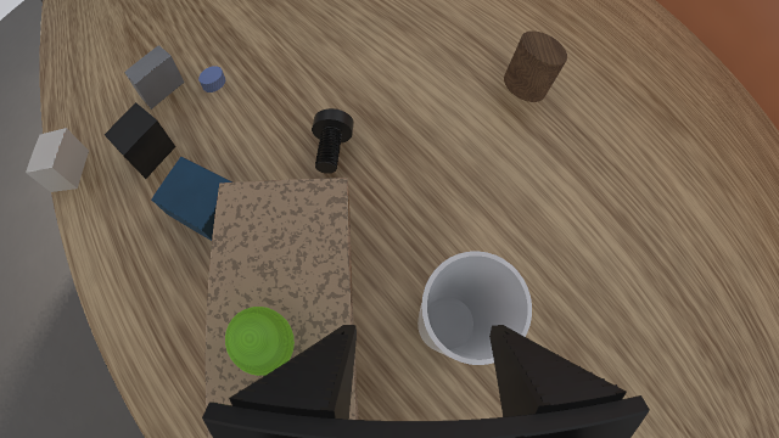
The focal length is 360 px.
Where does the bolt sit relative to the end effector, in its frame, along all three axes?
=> left by 2.7 in; up by 1.0 in; forward by 8.9 in
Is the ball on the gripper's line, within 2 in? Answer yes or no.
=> no
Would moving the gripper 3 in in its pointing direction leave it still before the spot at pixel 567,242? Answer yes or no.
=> yes
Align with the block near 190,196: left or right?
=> left
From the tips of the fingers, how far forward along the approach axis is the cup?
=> 5.5 in
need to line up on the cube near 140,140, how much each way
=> left by 9.8 in; up by 1.5 in
